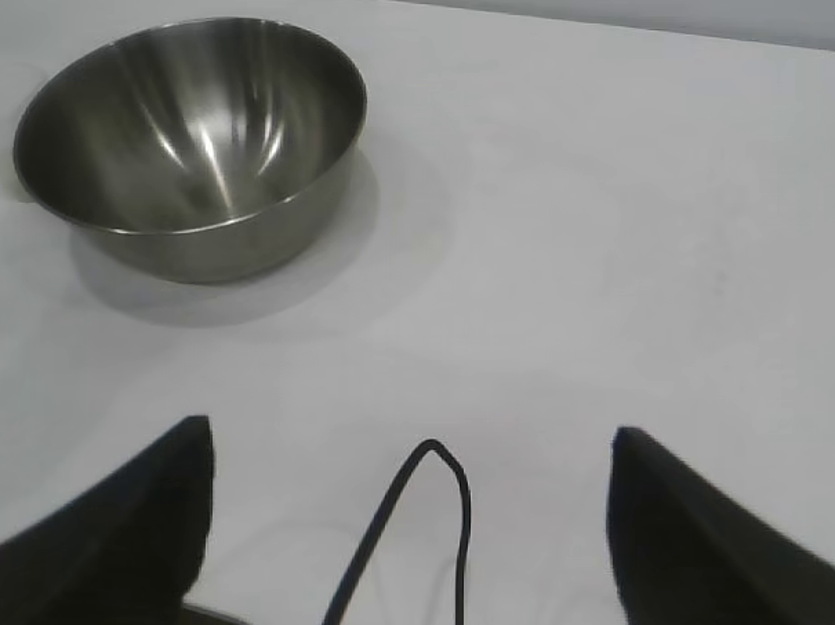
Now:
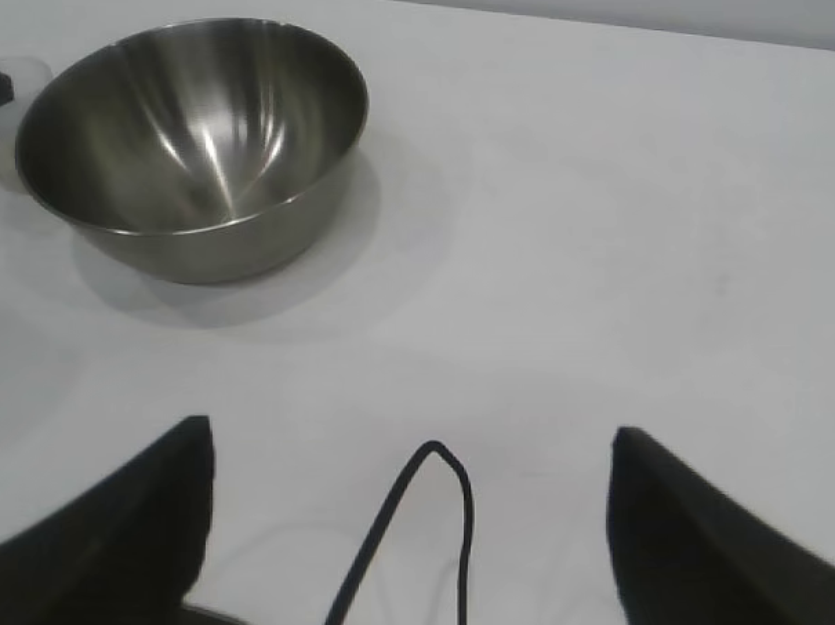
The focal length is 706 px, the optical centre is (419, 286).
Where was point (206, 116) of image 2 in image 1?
[204, 116]
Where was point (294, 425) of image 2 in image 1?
[292, 424]
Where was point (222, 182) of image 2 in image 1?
[221, 182]
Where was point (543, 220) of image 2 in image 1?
[540, 220]
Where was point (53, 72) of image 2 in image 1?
[49, 74]
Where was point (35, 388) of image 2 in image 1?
[33, 387]
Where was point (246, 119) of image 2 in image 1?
[245, 119]
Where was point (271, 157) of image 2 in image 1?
[269, 157]
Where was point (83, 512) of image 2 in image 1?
on the gripper
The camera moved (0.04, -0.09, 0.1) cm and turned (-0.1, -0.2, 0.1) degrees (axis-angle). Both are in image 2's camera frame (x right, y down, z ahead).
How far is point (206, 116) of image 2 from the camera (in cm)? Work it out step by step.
Match in image 1: (204, 116)
Lens distortion: small
With the camera's turn undone = (204, 116) rotated by (0.1, 0.2, -0.1) degrees = (206, 115)
Parallax in y = 115 - 116 = -1 px, too small to triangulate
Depth by eye ~ 52.6 cm
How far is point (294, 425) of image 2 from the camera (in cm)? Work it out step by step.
Match in image 1: (292, 424)
Lens distortion: small
With the camera's turn undone = (292, 424) rotated by (0.1, 0.2, -0.1) degrees = (295, 423)
Parallax in y = 423 - 425 = -2 px, too small to triangulate
Depth by eye ~ 39.6 cm
